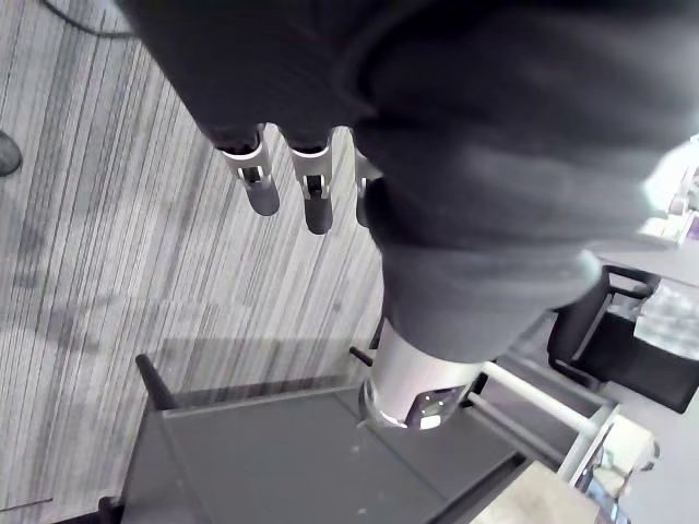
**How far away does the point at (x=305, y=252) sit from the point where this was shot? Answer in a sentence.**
From the viewpoint of this photo, the point at (x=305, y=252) is 34.9 in away.

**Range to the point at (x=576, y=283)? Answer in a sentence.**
The point at (x=576, y=283) is at a depth of 2.4 in.

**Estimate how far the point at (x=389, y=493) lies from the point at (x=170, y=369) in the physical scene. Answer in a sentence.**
The distance from the point at (x=170, y=369) to the point at (x=389, y=493) is 21.8 in.

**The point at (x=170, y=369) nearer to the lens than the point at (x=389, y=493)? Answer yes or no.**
No

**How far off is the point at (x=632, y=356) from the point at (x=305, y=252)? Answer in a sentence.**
A straight line from the point at (x=305, y=252) to the point at (x=632, y=356) would be 66.3 in long.

